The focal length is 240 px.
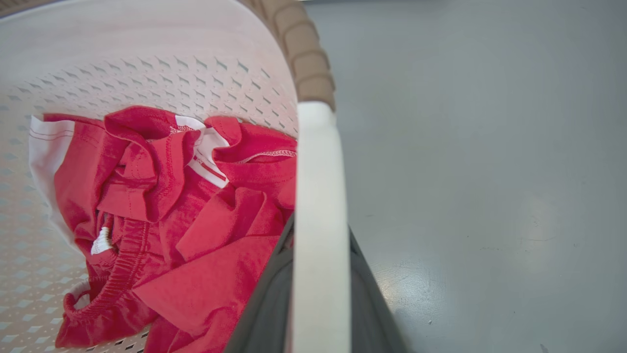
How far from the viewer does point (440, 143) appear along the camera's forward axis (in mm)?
375

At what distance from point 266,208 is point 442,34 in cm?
39.1

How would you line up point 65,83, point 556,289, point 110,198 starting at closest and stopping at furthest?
point 65,83 → point 110,198 → point 556,289

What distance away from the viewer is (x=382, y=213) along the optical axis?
1.340ft

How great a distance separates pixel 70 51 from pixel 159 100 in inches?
2.14

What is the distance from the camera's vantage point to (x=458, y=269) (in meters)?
0.376

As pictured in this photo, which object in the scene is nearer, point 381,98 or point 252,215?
point 252,215

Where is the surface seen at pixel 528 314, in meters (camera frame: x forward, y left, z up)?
(0.335, -0.308, -0.170)

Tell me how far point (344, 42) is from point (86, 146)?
0.349 metres

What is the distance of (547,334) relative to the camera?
32.4cm

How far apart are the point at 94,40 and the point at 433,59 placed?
1.345ft

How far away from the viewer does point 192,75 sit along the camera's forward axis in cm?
15.5

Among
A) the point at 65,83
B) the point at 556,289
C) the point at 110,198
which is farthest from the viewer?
the point at 556,289

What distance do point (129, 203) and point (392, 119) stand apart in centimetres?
36.6

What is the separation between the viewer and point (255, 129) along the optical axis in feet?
0.602

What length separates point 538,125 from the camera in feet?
1.079

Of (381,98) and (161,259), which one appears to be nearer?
(161,259)

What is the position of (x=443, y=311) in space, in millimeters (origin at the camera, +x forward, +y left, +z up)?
(383, -206, -185)

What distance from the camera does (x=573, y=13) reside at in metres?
0.309

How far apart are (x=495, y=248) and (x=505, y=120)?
0.615 feet

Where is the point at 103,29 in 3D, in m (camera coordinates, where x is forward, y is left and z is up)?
(0.130, 0.119, 0.094)

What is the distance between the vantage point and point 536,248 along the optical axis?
13.05 inches
